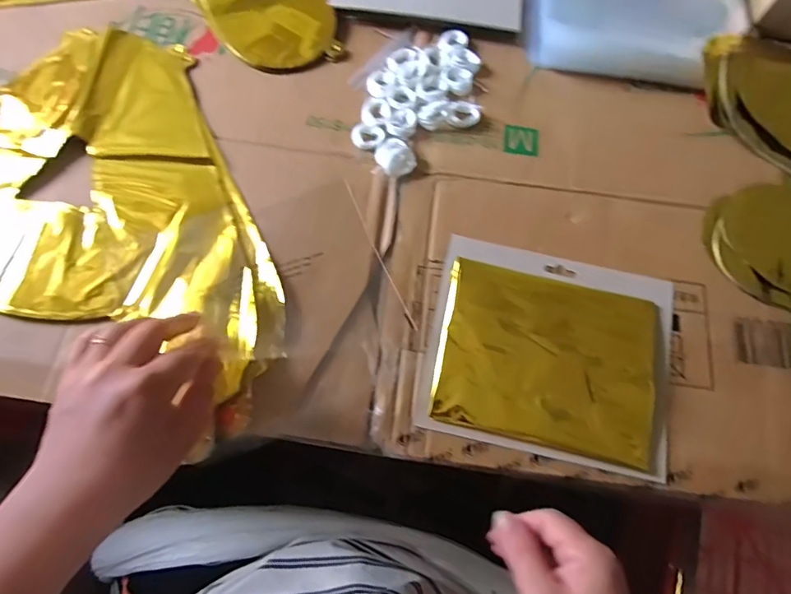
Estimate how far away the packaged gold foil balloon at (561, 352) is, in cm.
38.1
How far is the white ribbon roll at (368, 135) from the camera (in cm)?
44.6
